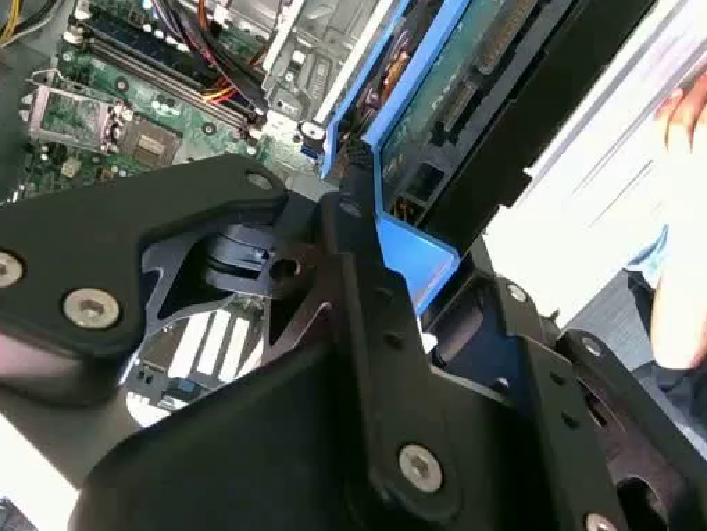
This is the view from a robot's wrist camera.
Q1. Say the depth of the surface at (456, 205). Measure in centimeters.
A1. approximately 13.4 cm

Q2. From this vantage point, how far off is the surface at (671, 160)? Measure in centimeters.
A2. approximately 44.9 cm

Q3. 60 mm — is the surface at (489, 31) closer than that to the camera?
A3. no

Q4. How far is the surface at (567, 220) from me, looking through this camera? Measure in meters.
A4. approximately 0.514 m

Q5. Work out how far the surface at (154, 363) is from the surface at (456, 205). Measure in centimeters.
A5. approximately 39.4 cm

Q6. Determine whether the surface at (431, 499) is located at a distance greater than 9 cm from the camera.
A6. no

